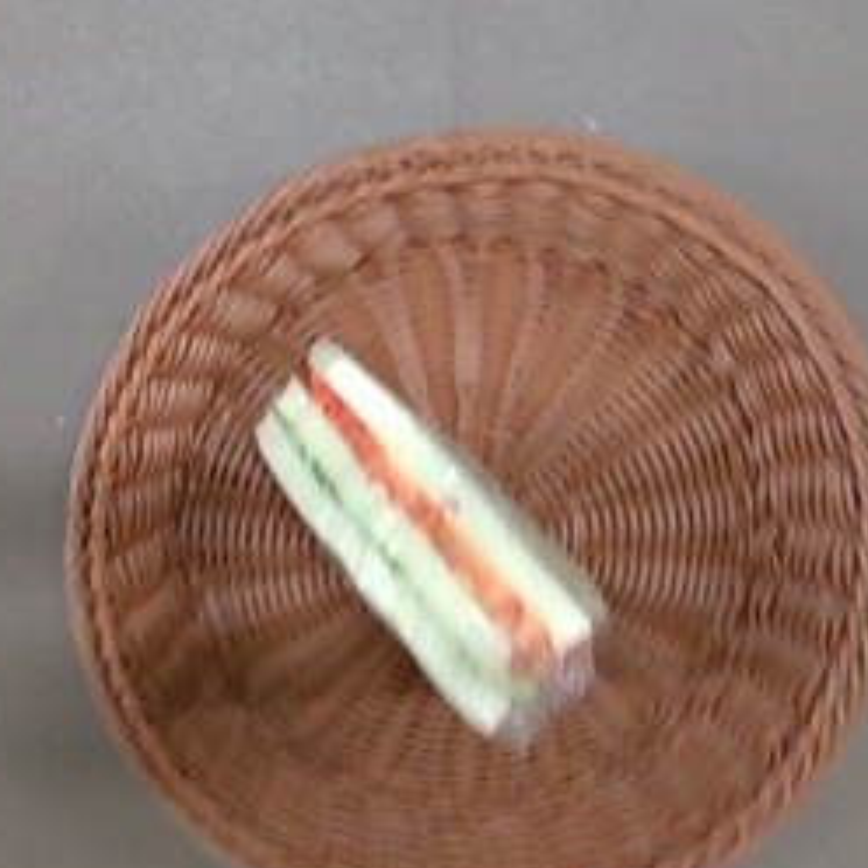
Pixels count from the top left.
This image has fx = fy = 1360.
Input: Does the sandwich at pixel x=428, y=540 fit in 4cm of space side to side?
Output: Nope.
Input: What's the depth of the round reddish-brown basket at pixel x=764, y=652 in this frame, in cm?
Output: 50.8
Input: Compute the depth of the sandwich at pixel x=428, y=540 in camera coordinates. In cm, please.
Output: 43.4
